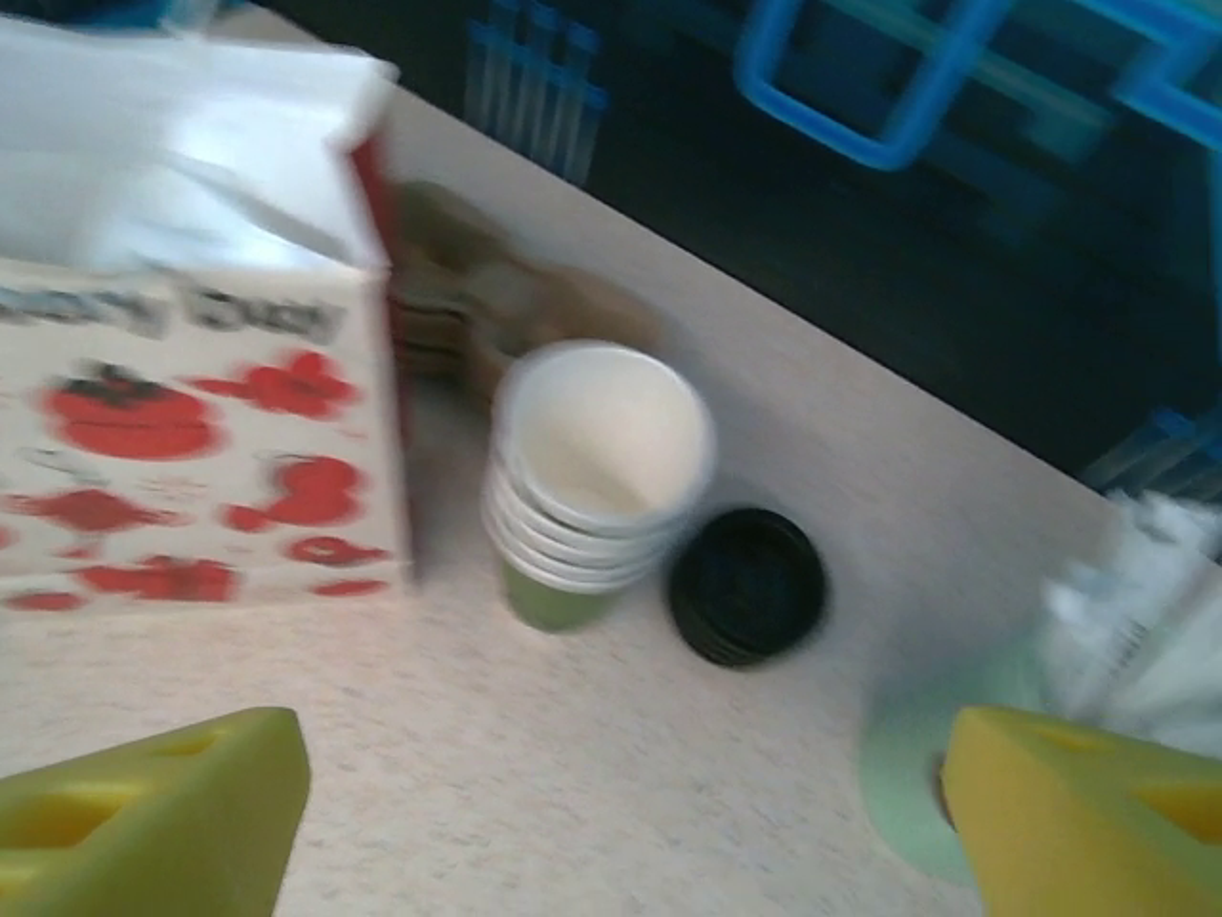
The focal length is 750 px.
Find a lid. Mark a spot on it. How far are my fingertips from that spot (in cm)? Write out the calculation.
Where the fingertips would meet: pixel (624, 744), depth: about 9.3 cm
Lid: pixel (749, 574), depth: about 44.7 cm
Ahead = object depth - fingertip depth = 44.7 - 9.3 = 35.4 cm
Right of the fingertips: about 8.0 cm
Down from the fingertips: about 3.0 cm
Straight-line distance = sqrt(ahead^2 + right^2 + down^2) = sqrt(35.4^2 + 8.0^2 + 3.0^2) = 36.4 cm
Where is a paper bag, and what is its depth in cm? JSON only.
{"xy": [201, 411], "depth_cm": 26.1}
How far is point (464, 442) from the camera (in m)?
0.503
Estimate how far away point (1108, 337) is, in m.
0.514
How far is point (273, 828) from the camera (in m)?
0.086
